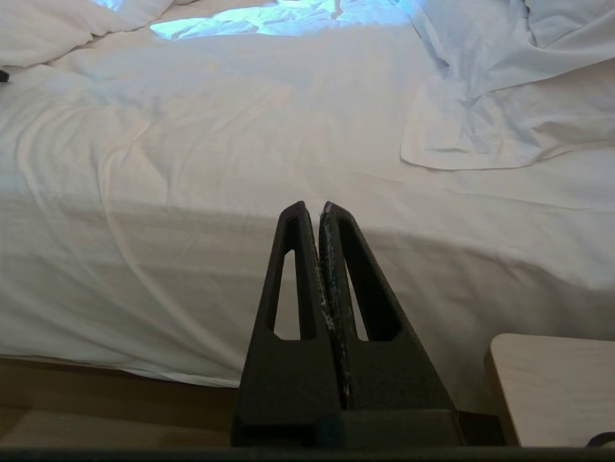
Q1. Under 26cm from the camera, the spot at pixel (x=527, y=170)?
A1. No

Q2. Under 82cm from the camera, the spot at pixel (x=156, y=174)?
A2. Yes

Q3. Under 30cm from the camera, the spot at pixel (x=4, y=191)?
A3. No

